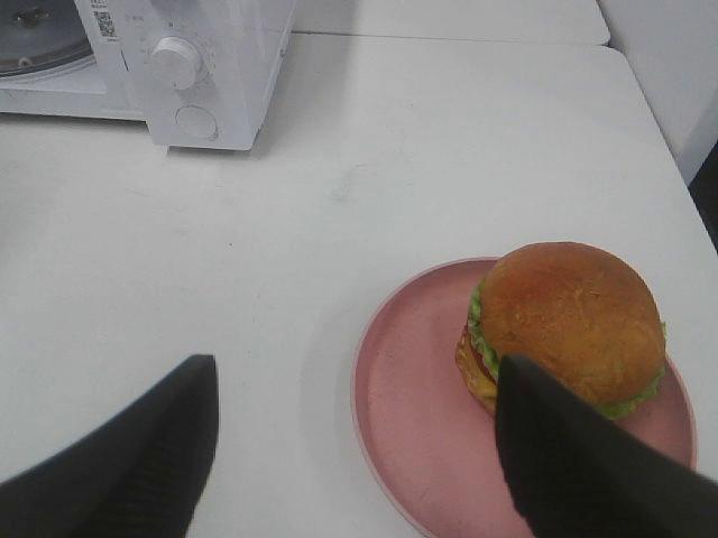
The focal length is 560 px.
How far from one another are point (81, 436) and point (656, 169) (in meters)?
0.518

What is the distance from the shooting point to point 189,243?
0.458 meters

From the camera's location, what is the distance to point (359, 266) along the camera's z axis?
443mm

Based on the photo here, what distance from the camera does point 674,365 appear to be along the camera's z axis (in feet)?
1.196

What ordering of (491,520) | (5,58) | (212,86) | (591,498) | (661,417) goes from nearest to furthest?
1. (591,498)
2. (491,520)
3. (661,417)
4. (212,86)
5. (5,58)

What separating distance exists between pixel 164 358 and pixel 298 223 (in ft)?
0.506

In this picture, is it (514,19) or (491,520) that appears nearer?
(491,520)

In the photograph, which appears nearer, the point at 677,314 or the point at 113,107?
the point at 677,314

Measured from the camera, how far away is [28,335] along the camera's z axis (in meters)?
0.399

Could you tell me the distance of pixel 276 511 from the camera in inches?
12.67

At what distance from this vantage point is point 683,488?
7.2cm

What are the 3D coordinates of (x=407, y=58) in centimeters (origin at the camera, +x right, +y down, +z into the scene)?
(5.6, -21.9, 65.4)

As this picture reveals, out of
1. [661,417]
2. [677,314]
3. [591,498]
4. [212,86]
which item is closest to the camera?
[591,498]

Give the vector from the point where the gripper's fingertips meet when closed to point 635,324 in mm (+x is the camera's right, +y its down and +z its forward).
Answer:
(137, 7, 160)

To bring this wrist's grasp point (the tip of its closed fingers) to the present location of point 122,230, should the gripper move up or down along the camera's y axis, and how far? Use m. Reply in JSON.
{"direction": "up", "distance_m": 0.045}

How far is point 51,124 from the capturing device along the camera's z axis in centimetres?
56.0

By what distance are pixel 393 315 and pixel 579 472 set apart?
12.11 inches

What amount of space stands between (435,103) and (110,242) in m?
0.348

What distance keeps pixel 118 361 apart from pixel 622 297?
318 millimetres

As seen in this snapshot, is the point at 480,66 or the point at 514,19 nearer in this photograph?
the point at 480,66

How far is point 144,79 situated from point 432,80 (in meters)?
0.307

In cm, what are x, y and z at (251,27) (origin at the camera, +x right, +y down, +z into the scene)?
(-9.3, -18.9, 48.6)

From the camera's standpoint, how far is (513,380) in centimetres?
11.2

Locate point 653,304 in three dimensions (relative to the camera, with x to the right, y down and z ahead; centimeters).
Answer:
(15.3, 3.0, 29.4)

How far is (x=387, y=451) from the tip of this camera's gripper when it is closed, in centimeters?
23.6

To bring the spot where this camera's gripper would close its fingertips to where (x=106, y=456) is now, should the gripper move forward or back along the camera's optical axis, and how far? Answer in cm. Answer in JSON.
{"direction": "back", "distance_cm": 4.4}

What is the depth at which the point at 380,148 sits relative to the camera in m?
0.543
